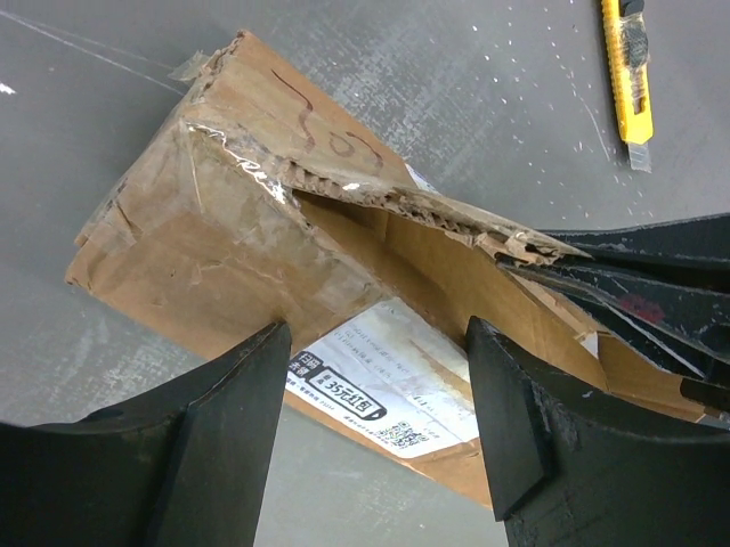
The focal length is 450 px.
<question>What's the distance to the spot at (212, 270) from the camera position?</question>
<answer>12.9 cm</answer>
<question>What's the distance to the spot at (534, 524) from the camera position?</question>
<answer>8.4 cm</answer>
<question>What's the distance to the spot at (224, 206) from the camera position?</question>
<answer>11.6 cm</answer>
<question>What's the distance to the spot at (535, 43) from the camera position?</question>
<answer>23.6 cm</answer>
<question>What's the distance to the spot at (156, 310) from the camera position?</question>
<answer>13.7 cm</answer>
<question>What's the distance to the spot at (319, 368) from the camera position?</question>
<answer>15.5 cm</answer>
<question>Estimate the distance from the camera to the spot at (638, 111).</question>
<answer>26.1 cm</answer>
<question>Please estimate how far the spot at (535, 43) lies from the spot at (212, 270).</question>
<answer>21.0 cm</answer>
